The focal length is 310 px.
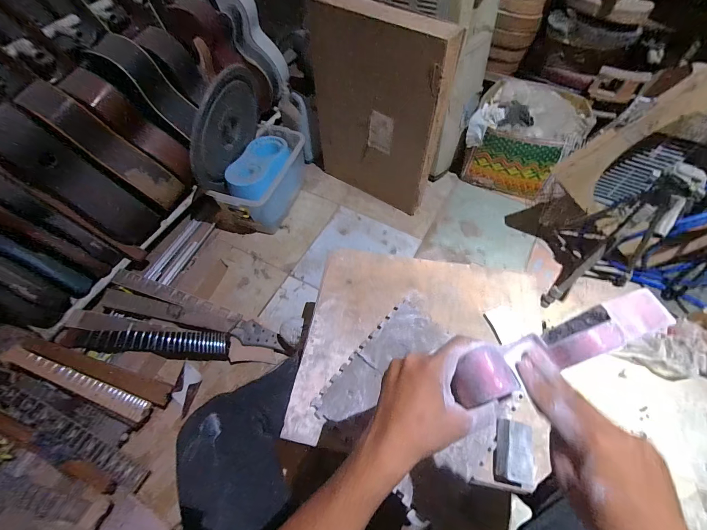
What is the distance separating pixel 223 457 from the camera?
0.47 meters

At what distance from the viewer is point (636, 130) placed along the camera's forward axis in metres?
0.86

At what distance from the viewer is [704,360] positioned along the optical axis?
1.01 metres

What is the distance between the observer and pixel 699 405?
38.09 inches

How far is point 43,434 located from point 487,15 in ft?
6.00

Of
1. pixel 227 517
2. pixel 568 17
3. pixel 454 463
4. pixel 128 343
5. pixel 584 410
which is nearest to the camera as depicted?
pixel 584 410

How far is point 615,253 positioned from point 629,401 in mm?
484

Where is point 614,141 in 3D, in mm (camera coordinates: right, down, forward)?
(741, -351, 892)

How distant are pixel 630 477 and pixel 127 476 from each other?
1.09 meters

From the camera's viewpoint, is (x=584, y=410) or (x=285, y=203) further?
(x=285, y=203)

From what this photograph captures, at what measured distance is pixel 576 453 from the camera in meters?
0.26

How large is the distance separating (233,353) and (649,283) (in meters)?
1.52

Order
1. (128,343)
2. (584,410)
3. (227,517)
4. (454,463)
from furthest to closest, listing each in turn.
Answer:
(128,343) > (454,463) > (227,517) > (584,410)

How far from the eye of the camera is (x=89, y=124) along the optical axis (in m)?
0.95

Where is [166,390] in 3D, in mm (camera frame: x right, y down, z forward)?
(-581, 390, 976)

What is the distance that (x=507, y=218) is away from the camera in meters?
1.33

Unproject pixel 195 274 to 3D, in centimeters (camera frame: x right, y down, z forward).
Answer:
(-60.8, 3.5, 120.8)

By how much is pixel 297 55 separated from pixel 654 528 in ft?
6.84

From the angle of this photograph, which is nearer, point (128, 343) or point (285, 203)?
point (128, 343)

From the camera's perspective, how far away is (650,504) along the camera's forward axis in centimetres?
23.2

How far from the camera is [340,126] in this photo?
1300 mm

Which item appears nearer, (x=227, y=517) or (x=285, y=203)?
(x=227, y=517)

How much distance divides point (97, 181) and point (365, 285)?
97.6 cm
